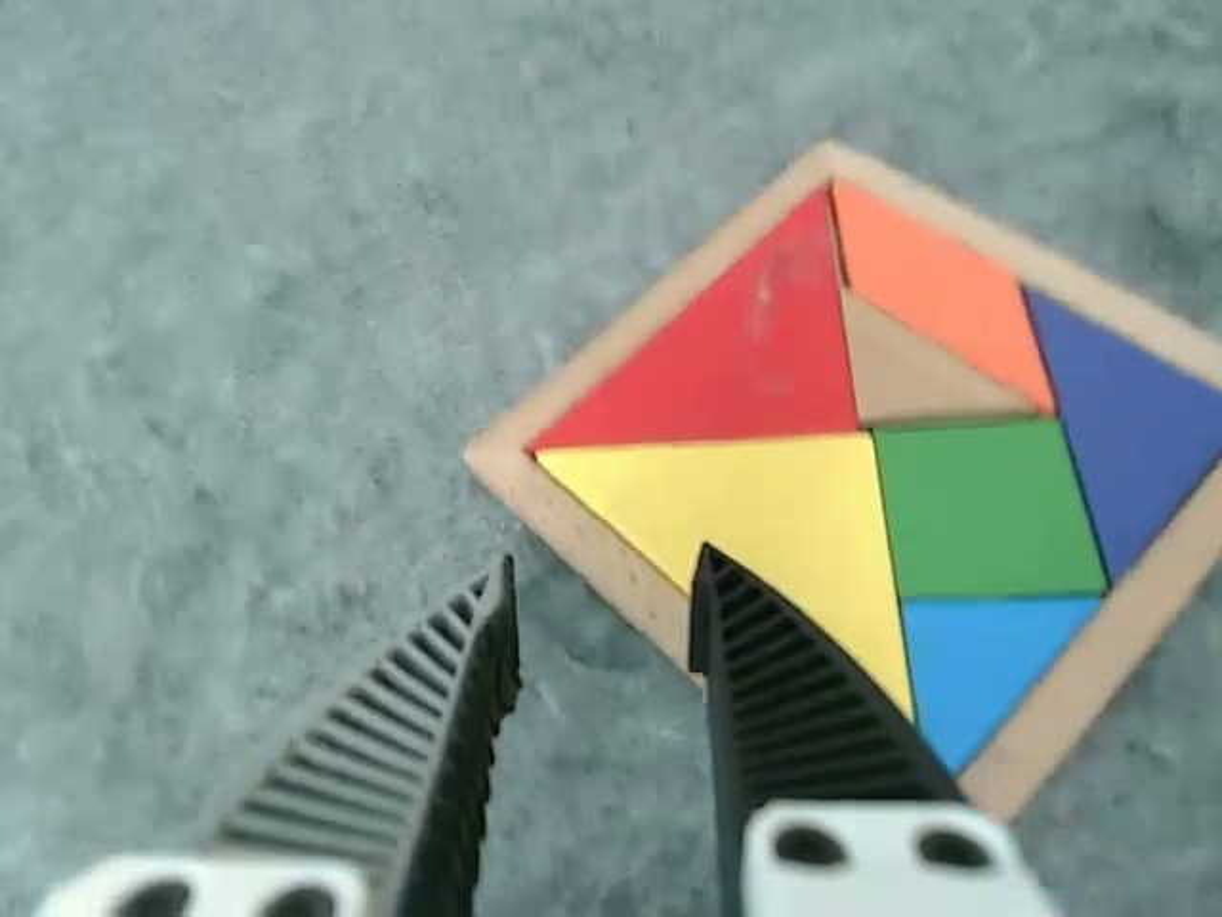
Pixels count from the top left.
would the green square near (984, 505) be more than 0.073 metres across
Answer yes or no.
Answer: no
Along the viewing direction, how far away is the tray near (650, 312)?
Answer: approx. 0.198 metres
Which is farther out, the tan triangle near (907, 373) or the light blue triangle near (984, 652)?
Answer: the tan triangle
